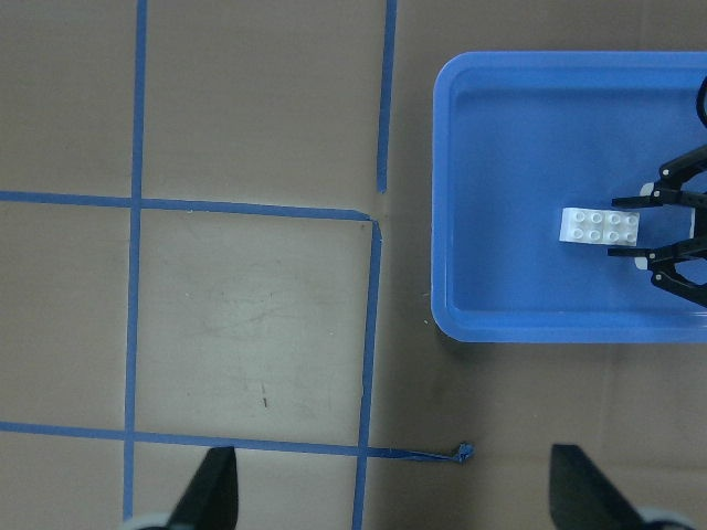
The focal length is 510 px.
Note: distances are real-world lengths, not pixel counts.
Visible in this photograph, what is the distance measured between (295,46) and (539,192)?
0.904 feet

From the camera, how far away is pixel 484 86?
0.488m

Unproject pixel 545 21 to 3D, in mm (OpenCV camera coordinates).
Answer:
(178, -231, 485)

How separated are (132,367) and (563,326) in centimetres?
43.1

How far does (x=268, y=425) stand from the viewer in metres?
0.525

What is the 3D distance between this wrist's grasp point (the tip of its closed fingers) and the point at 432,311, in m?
0.325

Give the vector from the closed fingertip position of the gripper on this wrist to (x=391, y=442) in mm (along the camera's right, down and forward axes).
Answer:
(22, 124, 363)

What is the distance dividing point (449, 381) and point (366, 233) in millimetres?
171

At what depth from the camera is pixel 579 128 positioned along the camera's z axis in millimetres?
491

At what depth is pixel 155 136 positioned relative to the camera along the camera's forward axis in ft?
1.652

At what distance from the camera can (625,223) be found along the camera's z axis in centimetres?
48.0

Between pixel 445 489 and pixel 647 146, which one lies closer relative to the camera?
pixel 647 146

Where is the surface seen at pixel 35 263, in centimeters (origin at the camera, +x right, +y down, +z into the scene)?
(-32.7, -0.1, 51.7)

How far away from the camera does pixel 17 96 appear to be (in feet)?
1.652

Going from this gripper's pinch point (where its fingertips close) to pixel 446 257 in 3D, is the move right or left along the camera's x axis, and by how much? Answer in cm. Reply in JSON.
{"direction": "right", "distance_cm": 7.1}

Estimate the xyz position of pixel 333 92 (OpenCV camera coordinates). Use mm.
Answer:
(-25, -167, 496)

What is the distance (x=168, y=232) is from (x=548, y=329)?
0.381m

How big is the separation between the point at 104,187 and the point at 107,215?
0.094 feet

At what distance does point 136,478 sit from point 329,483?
7.98 inches

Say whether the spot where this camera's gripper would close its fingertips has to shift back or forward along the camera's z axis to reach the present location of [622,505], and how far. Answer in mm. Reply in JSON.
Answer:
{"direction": "back", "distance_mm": 48}

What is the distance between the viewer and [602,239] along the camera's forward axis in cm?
48.1

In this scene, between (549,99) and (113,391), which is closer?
(549,99)

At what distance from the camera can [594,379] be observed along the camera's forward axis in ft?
1.679

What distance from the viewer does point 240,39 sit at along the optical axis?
1.621ft
